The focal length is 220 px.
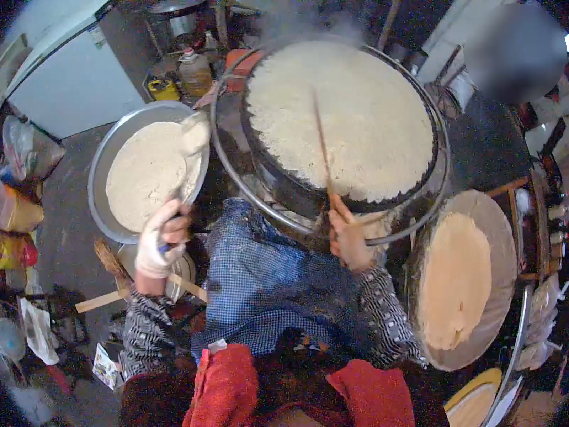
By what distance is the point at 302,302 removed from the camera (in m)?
0.429

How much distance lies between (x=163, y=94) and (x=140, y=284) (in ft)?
3.689

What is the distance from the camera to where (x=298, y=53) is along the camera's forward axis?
1.892 ft

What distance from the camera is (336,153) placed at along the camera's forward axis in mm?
522

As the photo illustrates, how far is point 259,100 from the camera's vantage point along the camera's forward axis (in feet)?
1.760

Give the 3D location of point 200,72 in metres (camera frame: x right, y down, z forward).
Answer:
(-0.445, -0.734, 0.911)

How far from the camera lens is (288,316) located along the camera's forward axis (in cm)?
42.7

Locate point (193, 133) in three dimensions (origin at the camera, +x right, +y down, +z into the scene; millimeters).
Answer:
(-233, -202, 497)

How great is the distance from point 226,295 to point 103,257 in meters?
0.453

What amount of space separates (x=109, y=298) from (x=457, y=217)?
1.330 meters

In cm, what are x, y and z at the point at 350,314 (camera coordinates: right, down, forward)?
(12.6, 19.3, 37.2)

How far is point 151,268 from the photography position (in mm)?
302

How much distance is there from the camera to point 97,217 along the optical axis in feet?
1.916

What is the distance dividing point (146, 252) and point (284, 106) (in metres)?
0.477

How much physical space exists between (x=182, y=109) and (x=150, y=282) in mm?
831

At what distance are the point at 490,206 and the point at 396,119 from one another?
68.7 cm

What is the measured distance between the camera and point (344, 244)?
433 mm

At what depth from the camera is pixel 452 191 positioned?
619 millimetres
